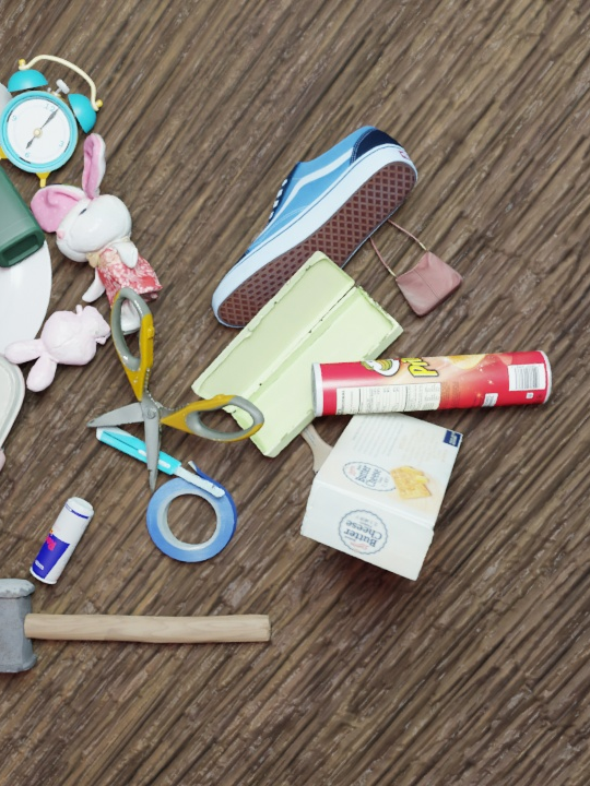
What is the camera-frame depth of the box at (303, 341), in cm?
100.1
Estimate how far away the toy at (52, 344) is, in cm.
107.2
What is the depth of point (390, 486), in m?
0.878
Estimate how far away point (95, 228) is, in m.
1.001
